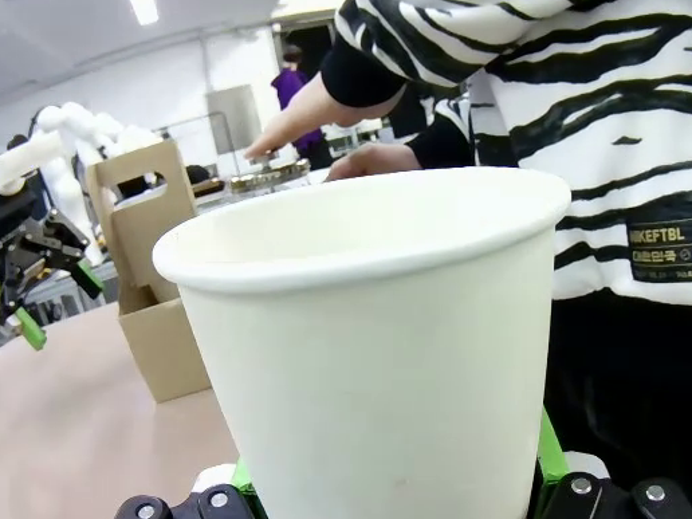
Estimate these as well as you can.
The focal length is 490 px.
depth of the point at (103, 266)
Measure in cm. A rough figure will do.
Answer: About 196 centimeters from the camera.
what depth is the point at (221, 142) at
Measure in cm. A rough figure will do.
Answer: 596 centimeters, roughly.
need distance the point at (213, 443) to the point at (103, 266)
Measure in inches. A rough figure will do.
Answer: Approximately 74 inches.
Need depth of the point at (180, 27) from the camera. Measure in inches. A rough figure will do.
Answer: Its depth is about 204 inches.
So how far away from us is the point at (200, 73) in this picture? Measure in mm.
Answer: Roughly 5753 millimeters from the viewpoint.
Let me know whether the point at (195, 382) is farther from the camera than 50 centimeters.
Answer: No
